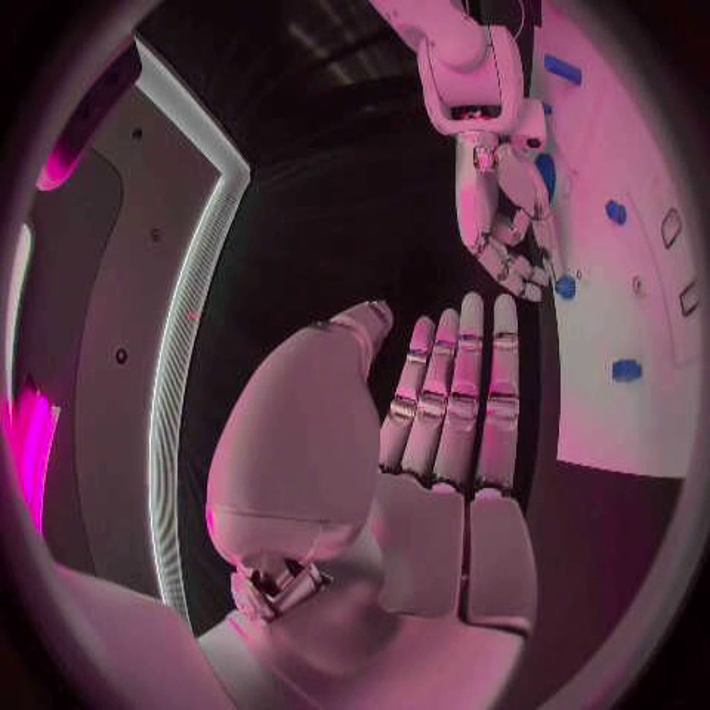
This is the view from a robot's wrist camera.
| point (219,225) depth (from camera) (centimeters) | 98 |
